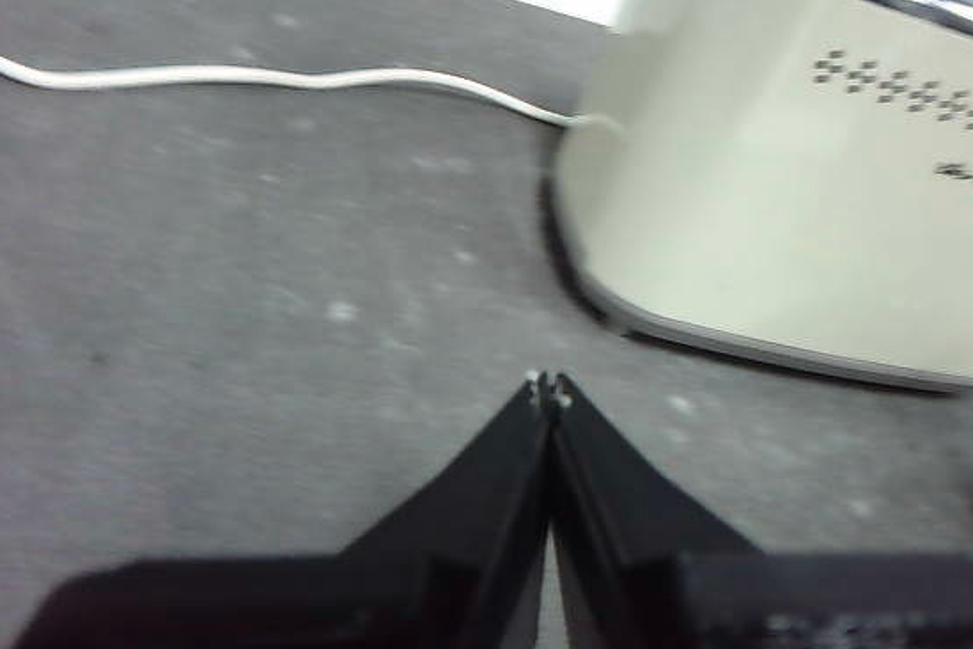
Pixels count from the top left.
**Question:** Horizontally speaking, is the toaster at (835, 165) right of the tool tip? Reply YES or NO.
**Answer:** YES

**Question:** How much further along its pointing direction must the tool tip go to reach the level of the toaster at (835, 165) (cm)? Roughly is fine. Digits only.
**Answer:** 18

